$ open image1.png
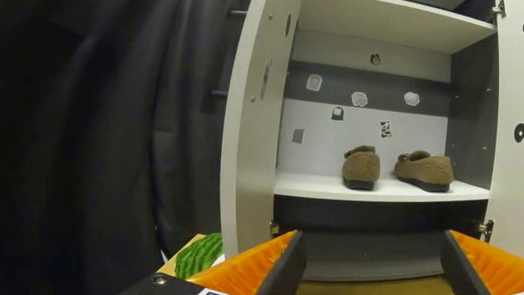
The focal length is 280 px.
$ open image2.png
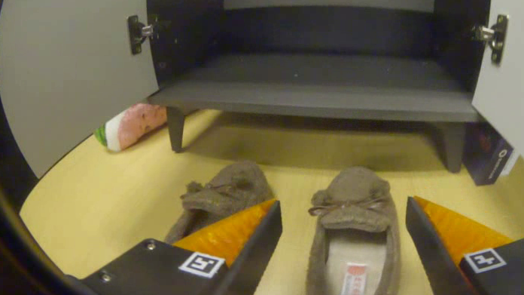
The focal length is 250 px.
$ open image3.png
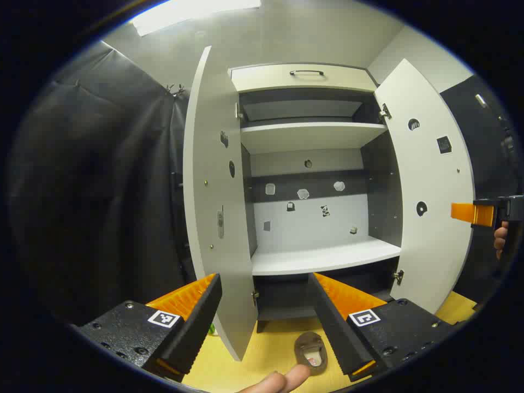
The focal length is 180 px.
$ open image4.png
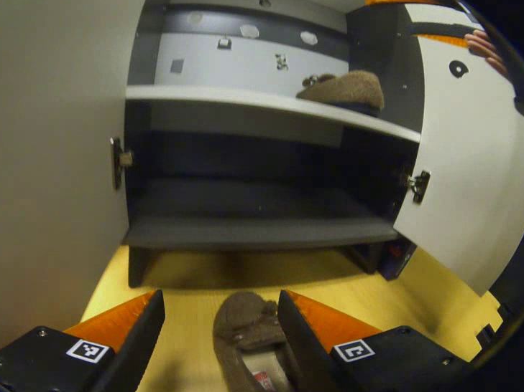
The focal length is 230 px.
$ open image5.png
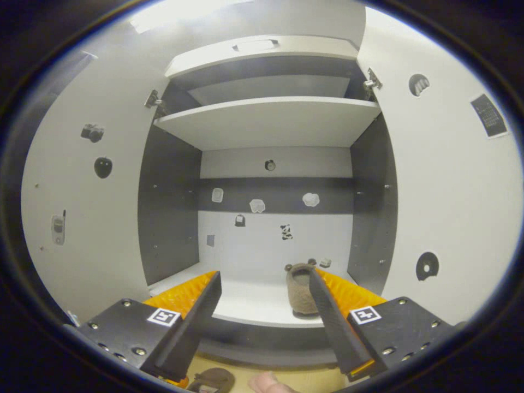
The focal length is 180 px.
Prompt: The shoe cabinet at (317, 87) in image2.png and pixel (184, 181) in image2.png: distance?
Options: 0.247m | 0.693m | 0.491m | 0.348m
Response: 0.247m

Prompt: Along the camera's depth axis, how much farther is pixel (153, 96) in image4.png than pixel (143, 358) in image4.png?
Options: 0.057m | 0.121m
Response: 0.121m

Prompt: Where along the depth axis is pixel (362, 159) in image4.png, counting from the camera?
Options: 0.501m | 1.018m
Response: 0.501m

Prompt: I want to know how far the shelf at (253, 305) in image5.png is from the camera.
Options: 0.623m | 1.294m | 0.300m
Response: 0.300m

